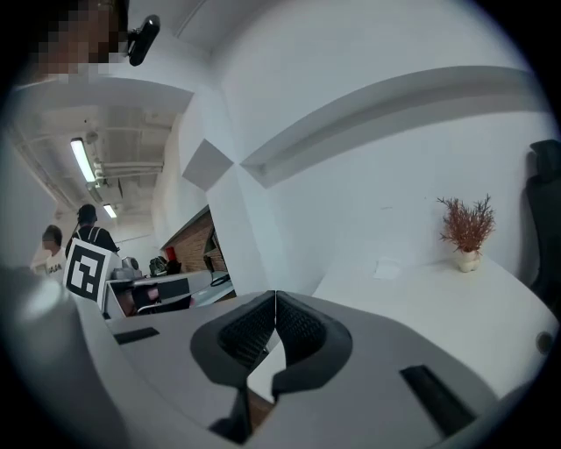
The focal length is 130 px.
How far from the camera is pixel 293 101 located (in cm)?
43.3

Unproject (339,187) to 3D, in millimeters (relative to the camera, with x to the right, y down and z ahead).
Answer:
(272, -169, 557)

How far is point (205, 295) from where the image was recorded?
82.3 cm

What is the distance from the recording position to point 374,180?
0.465m

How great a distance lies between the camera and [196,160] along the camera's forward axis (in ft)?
2.141

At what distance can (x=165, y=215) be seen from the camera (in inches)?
84.25

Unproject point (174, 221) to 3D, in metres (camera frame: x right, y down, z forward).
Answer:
(-1.613, -0.050, 1.737)

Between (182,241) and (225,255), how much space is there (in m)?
1.827

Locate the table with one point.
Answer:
(438,308)

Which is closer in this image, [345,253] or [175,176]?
[345,253]

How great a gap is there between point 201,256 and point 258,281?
1335mm

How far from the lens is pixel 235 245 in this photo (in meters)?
0.779

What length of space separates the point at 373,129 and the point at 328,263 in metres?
0.664

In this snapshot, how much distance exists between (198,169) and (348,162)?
32.64 inches

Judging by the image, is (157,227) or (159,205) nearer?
(159,205)

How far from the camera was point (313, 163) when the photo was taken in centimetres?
60.3

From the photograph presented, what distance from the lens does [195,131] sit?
583mm

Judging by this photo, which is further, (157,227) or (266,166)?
(157,227)
